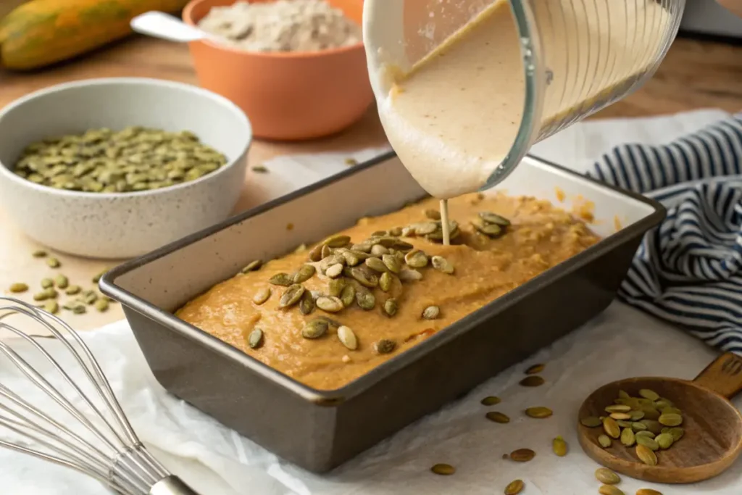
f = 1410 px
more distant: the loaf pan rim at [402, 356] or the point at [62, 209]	The point at [62, 209]
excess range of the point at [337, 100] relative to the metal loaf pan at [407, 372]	0.294 metres
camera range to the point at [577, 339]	0.756 metres
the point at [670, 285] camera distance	0.790 metres
